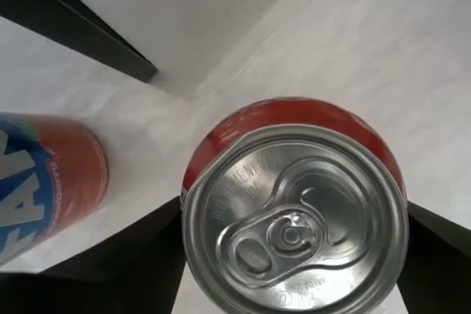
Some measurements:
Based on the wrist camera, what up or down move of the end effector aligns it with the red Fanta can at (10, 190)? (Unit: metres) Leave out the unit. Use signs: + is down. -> -0.006
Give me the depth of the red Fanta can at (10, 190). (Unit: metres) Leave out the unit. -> 0.110
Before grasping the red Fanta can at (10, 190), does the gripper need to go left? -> yes
